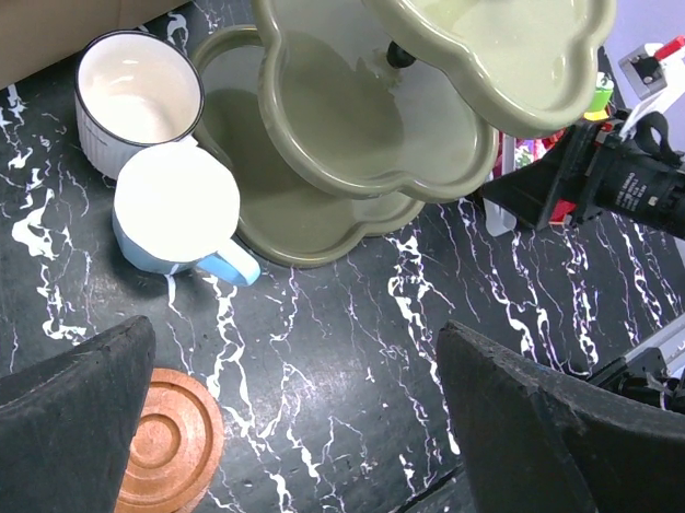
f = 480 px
Prompt: if the hand moves 50 centimeters straight ahead, does it still fall short of the white mug @ 137,86
Answer in JSON.
Response: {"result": false}

Prompt: Check whether the white mug @ 137,86 lies right of the TCP. Answer in JSON.
Response: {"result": false}

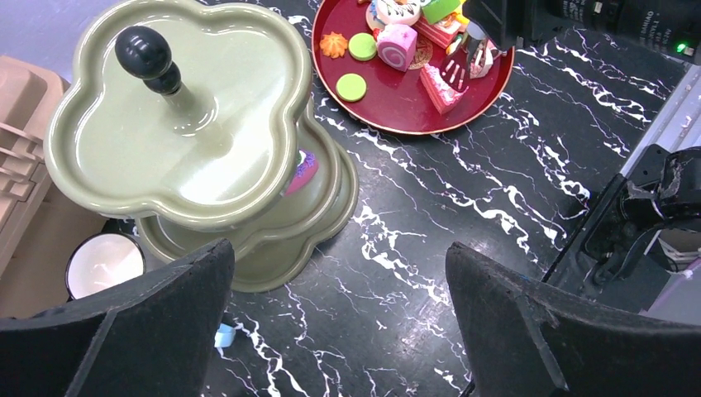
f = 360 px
Prompt: if the hand moves 7 centimeters straight ahead, does it still fall short of the black knob @ 142,49
Answer in JSON.
Response: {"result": true}

Prompt: Check whether the pink cake @ 444,95 lies right of the TCP. Answer in JSON.
Response: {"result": true}

